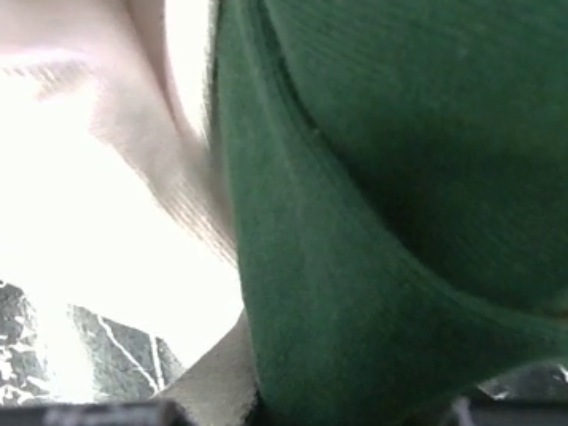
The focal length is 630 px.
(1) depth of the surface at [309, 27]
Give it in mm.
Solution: 89
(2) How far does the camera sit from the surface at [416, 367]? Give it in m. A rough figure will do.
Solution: 0.09
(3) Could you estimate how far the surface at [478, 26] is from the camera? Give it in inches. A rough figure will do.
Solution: 3
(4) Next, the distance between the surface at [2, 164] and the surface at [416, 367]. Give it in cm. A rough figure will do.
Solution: 10
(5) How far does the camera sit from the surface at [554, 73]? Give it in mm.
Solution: 77
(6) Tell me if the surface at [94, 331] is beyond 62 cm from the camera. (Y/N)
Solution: N.
